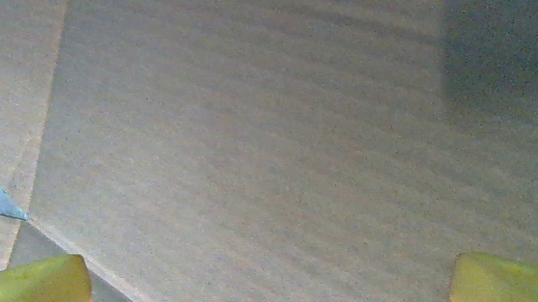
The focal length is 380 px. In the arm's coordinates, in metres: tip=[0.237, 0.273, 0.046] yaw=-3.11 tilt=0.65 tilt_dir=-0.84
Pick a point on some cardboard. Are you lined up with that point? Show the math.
Cardboard: pixel (277, 151)
Going straight down, the gripper lands at: (316, 238)
Gap right in the picture ≈ -0.013 m
Gap up in the picture ≈ 0.029 m
Picture right, in the arm's axes = (cos(yaw), sin(yaw)) = (cos(-3.11), sin(-3.11)) = (-1.000, -0.032)
Picture up, in the arm's axes = (-sin(yaw), cos(yaw)) = (0.032, -1.000)
Move = gap right × picture right + gap up × picture up = -0.013 × (-1.000, -0.032) + 0.029 × (0.032, -1.000) = (0.014, -0.029) m
Target = tip + move = (0.237, 0.273) + (0.014, -0.029) = (0.251, 0.244) m
Length of the move = √(0.014² + (-0.029)²) = 0.032 m
Lined up (within 0.02 m)? 0.032 ≥ 0.02, so no
